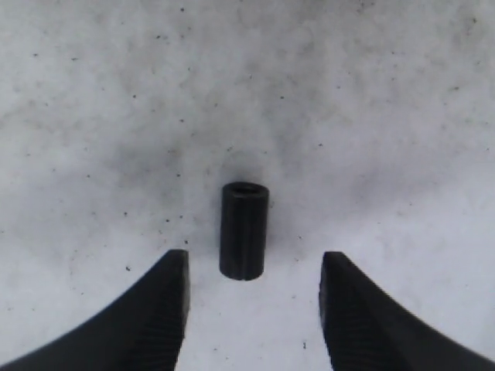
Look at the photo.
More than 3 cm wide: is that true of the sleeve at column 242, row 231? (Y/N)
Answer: N
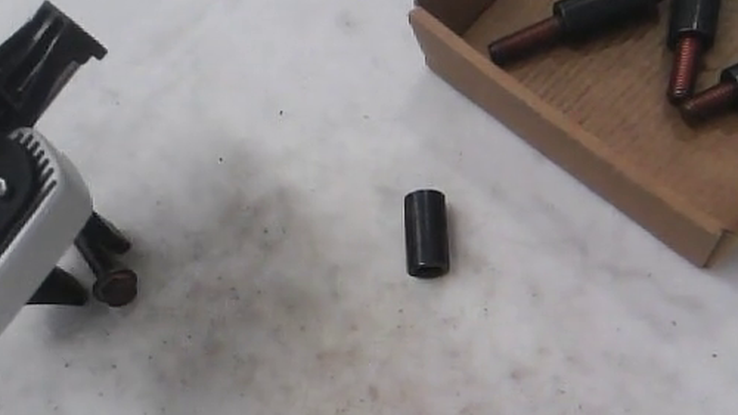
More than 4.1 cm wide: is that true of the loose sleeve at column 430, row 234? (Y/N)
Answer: N
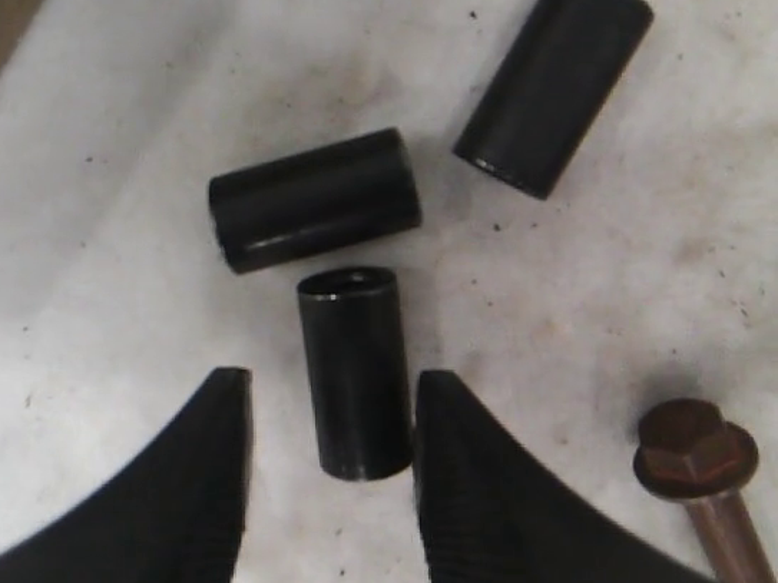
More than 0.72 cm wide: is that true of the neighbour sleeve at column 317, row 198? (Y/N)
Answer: Y
